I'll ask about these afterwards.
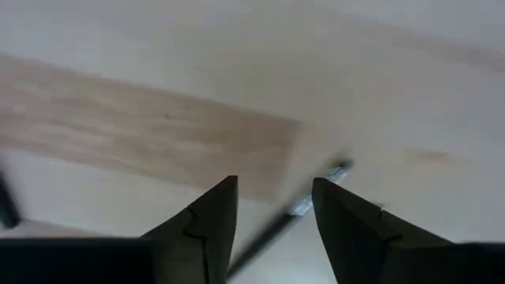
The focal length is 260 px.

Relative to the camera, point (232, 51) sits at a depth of 10.3 cm.
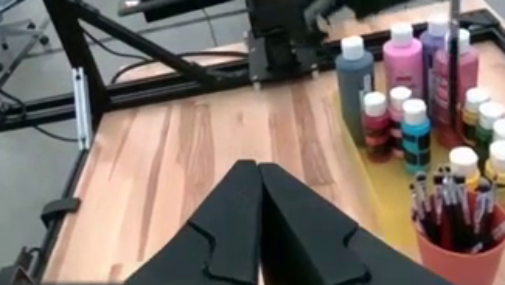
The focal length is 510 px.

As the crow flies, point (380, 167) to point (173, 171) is 30.6 cm.
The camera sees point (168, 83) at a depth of 97.5 cm.
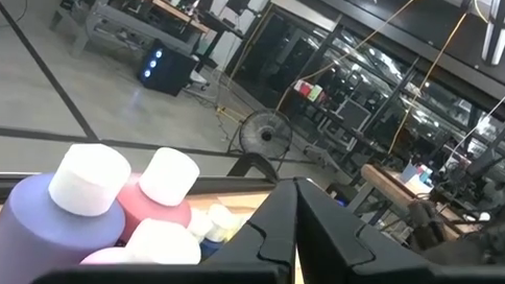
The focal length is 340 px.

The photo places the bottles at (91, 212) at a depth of 15.0 cm.
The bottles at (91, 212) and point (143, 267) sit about 12.9 cm from each other.
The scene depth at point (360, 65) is 445.2 cm.
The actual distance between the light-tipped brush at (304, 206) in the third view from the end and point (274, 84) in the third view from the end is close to 6.4 cm.
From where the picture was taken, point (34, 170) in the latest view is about 171.0 cm away.
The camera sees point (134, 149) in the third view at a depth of 246.5 cm.
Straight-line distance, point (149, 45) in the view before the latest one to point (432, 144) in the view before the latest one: 50.1 cm.
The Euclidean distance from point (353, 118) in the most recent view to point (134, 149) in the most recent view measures 294.1 cm.
